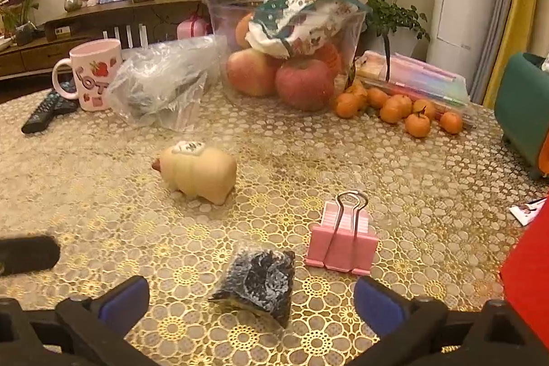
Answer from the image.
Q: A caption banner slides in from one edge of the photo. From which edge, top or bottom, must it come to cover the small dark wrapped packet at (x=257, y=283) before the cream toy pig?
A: Bottom.
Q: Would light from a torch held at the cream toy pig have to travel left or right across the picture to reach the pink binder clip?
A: Right.
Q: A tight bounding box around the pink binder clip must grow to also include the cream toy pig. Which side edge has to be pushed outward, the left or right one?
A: Left.
